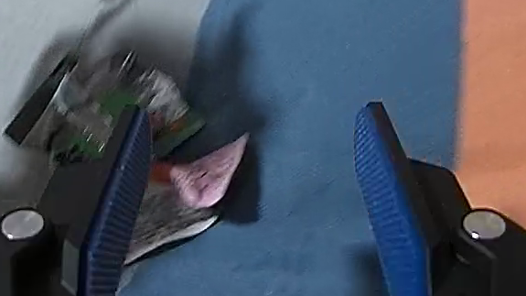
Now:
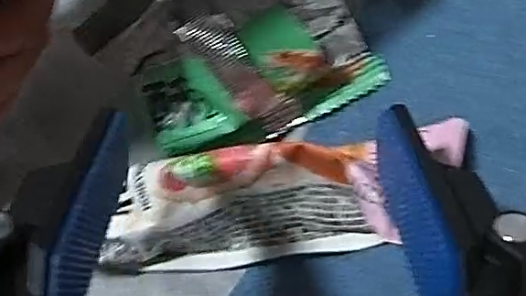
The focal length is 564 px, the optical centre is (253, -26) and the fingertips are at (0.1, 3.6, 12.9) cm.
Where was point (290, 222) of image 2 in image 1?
[158, 223]
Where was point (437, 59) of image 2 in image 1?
[231, 103]
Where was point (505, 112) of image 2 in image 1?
[274, 126]
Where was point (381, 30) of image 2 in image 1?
[196, 94]
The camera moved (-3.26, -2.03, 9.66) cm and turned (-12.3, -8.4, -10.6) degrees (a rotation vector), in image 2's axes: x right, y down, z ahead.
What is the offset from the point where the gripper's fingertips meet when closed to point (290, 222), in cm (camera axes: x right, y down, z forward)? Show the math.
Same point in image 1: (158, 223)
Lens distortion: significant, but it mostly cancels in the depth
Corrected for the turn = (158, 223) rotated by (12.3, 8.4, 10.6) degrees = (215, 74)
Parallax in y = 74 - 222 = -148 px
Pixels from centre = 74 - (-26) = 100 px
Depth = (focal length * move down - pixels from centre * move ahead) / parallax = (564 * (-2.03) - 100 * 9.66) / (-148) = (-1144.92 - 966) / (-148) = -2110.92 / (-148) = 14.3 cm
Right of the camera ~ 1.0 cm
Down from the camera ~ 6.8 cm
From the fingertips = (right, down, depth) - fingertips = (1.0, 6.8, 14.3) - (0.1, 3.6, 12.9) = (0.9, 3.2, 1.4) cm
Between the fingers? no
